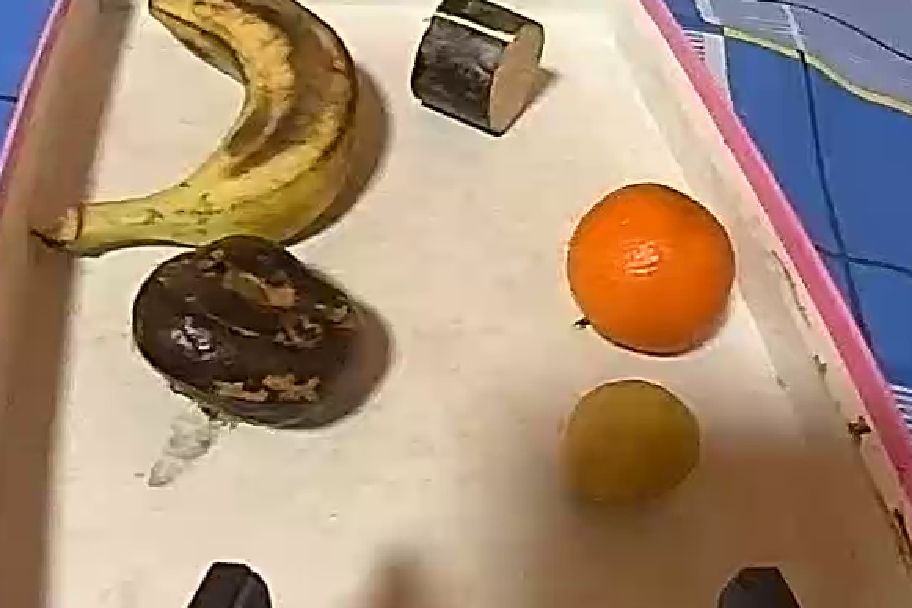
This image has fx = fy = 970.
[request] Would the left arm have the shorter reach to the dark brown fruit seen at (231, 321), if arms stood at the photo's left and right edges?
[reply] yes
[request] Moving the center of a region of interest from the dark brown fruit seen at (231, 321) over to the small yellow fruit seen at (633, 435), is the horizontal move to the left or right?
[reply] right
